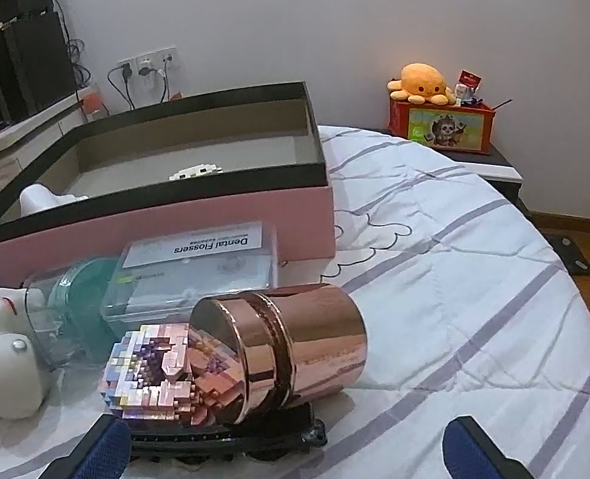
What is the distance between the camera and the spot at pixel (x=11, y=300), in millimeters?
152 millimeters
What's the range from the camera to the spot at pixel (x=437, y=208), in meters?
0.252 meters
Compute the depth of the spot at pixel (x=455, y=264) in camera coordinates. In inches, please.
8.0 inches
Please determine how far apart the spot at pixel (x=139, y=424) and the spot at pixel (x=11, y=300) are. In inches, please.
4.0 inches
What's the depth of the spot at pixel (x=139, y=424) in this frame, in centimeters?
12.4 centimeters
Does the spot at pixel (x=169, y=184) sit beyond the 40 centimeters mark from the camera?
No
